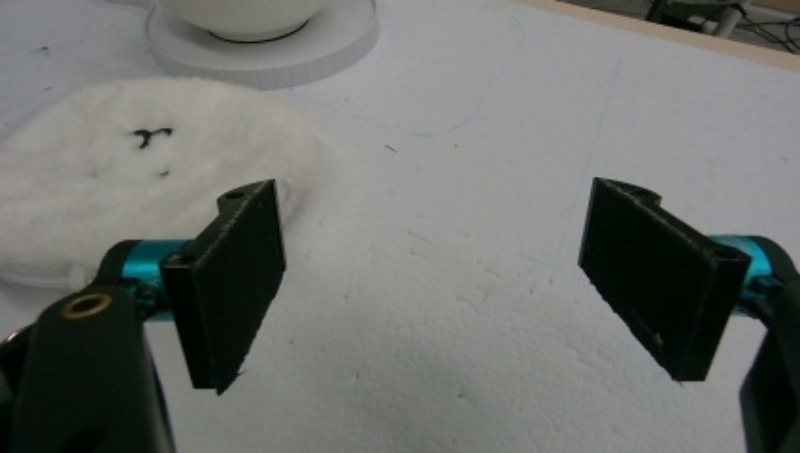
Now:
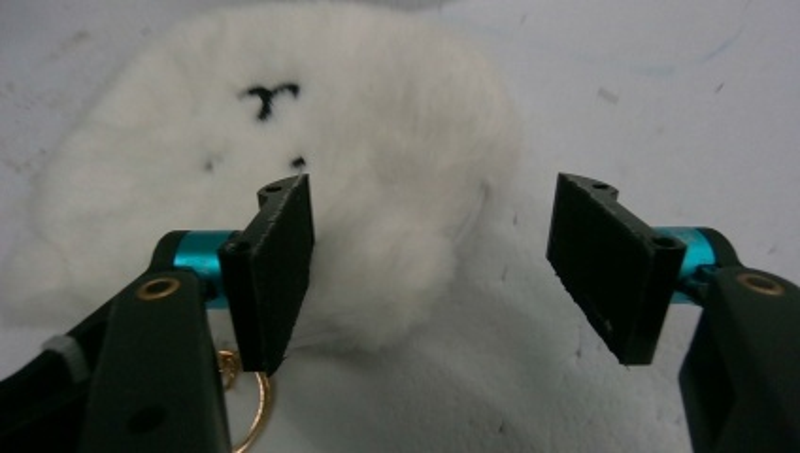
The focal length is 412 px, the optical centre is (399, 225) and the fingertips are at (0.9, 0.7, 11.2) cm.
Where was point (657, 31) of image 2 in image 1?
[427, 112]
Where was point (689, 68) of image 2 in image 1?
[442, 134]
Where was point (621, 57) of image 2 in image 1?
[403, 126]
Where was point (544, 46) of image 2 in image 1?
[356, 117]
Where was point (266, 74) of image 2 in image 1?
[149, 122]
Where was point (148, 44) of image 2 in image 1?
[57, 100]
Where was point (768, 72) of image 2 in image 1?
[485, 138]
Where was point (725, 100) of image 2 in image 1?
[460, 153]
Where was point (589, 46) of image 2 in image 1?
[384, 119]
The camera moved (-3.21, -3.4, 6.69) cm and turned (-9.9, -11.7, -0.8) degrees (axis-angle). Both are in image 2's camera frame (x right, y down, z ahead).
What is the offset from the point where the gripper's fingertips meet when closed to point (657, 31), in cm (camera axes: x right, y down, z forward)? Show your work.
Same point in image 1: (427, 112)
Lens distortion: small
With the camera's turn undone = (427, 112) rotated by (9.9, 11.7, 0.8) degrees = (521, 26)
Parallax in x = 521 - 657 = -136 px
Pixels from centre = 521 - 399 = 122 px
Depth = (focal length * move right - pixels from centre * move ahead) / parallax = (412 * (-3.21) - 122 * 6.69) / (-136) = (-1322.52 - 816.18) / (-136) = -2138.7 / (-136) = 15.7 cm
Right of the camera ~ 10.0 cm
Down from the camera ~ -7.5 cm
Offset = (right, down, depth) - fingertips = (10.0, -7.5, 15.7) - (0.9, 0.7, 11.2) = (9.1, -8.2, 4.5) cm
Is that point where the fingertips would close? no
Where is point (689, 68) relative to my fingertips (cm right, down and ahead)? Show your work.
Same point in image 1: (442, 134)
Lens distortion: small
With the camera's turn undone = (442, 134) rotated by (9.9, 11.7, 0.8) degrees = (537, 50)
Parallax in x = 537 - 689 = -152 px
Pixels from centre = 537 - 399 = 138 px
Depth = (focal length * move right - pixels from centre * move ahead) / parallax = (412 * (-3.21) - 138 * 6.69) / (-152) = (-1322.52 - 923.22) / (-152) = -2245.74 / (-152) = 14.8 cm
Right of the camera ~ 10.6 cm
Down from the camera ~ -5.7 cm
Offset = (right, down, depth) - fingertips = (10.6, -5.7, 14.8) - (0.9, 0.7, 11.2) = (9.7, -6.4, 3.6) cm
Is that point where the fingertips would close? no
